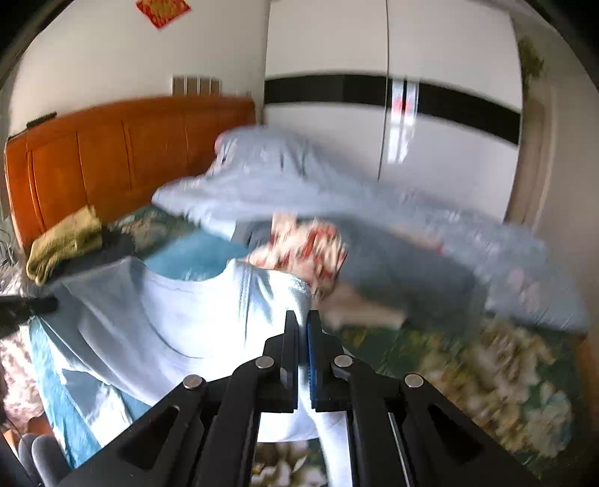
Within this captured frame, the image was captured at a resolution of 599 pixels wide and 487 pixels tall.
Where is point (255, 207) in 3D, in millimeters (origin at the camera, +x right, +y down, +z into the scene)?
(-157, -183, 817)

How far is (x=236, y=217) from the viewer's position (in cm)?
74.6

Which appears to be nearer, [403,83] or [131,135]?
[131,135]

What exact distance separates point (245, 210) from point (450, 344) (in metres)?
0.743

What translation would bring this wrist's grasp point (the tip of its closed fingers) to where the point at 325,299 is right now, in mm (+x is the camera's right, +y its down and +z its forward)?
(56, 54, 357)

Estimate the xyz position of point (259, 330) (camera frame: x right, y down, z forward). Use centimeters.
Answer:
(-2.5, 4.8, 14.5)

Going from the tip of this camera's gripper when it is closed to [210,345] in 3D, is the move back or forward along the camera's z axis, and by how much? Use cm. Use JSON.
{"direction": "forward", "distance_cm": 2.3}

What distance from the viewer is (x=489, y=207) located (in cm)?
120.4

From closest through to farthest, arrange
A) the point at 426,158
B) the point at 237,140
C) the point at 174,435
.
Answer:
1. the point at 174,435
2. the point at 237,140
3. the point at 426,158

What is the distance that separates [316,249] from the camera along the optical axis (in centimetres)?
56.8

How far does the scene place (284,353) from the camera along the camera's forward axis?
3.28 inches

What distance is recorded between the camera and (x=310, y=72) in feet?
4.627

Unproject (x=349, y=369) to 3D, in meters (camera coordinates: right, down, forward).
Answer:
(0.017, 0.038, 0.071)

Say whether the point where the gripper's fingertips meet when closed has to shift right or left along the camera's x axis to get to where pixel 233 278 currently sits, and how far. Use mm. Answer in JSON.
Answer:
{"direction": "left", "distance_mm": 46}

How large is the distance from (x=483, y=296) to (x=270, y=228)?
601 mm

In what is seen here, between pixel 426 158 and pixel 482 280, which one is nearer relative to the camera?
pixel 482 280

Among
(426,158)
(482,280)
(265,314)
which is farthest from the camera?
(426,158)

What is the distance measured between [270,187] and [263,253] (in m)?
0.445

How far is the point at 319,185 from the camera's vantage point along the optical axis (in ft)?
3.220

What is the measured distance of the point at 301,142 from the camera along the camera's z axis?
1105 mm

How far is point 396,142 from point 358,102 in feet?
1.368

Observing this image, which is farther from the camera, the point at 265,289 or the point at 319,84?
the point at 319,84

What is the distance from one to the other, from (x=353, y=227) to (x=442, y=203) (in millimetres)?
842

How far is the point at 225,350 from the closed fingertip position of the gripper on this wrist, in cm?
6.6

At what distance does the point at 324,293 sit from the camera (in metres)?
0.489

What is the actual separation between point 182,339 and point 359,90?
1.833 m

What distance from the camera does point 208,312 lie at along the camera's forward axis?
6.14 inches
